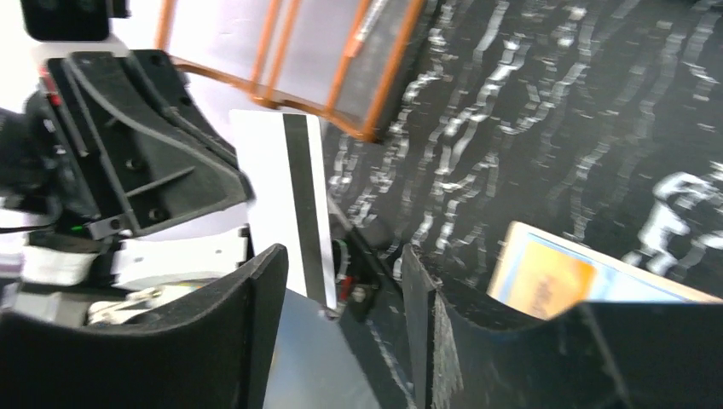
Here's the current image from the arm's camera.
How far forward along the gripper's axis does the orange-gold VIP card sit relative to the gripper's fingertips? Estimated 5.1cm.
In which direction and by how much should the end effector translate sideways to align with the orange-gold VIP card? For the orange-gold VIP card: 14.8cm right.
